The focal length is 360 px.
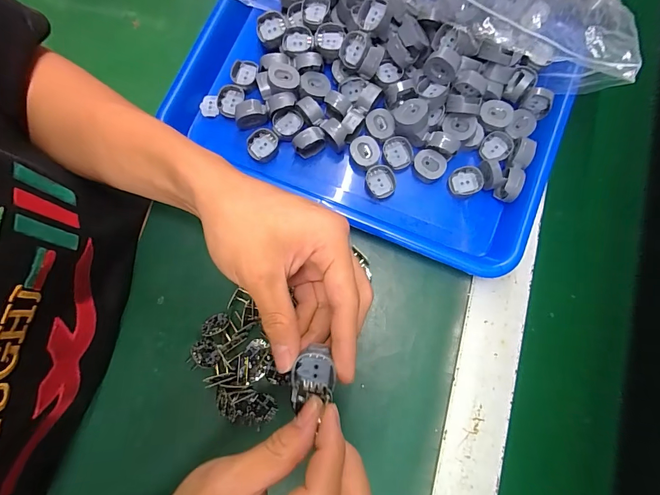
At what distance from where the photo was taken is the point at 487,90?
31.7 centimetres

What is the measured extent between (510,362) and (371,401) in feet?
0.394

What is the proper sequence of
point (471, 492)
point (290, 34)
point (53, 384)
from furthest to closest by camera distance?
point (290, 34) > point (471, 492) > point (53, 384)

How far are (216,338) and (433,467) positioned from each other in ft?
0.670

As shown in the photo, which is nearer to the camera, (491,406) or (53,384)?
(53,384)

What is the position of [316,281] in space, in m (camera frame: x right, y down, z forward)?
(-0.009, 0.022, 0.239)

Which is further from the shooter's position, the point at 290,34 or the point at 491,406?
the point at 290,34

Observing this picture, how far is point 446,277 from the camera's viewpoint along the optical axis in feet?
1.047

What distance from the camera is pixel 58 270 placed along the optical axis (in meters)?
0.234

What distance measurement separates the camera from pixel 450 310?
313 mm

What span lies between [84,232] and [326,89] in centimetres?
23.0

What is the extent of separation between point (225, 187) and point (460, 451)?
271 millimetres

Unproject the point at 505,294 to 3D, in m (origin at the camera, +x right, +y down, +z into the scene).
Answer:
(0.152, 0.040, 0.315)

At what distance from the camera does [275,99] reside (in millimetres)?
322

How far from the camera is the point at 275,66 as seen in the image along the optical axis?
31.9 centimetres

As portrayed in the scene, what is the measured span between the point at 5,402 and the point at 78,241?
10.2cm

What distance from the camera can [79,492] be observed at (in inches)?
11.47

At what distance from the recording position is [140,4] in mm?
1208

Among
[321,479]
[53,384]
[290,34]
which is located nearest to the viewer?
[321,479]

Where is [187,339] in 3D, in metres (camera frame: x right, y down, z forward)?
(-0.122, 0.079, 0.311)

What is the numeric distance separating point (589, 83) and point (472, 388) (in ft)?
0.882

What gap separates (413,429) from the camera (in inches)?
11.64

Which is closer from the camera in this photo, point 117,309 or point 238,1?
point 117,309
